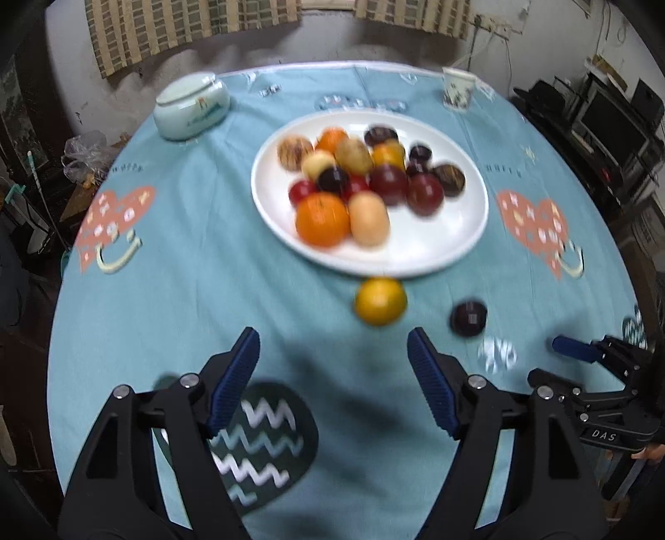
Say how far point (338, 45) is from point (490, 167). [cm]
About 89.0 cm.

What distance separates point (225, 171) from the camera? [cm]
About 28.1 cm.

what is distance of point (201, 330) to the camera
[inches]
About 7.5 in.

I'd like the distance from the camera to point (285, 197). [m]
About 0.256 m.

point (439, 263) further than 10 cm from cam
Yes.

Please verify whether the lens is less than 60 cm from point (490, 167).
Yes.

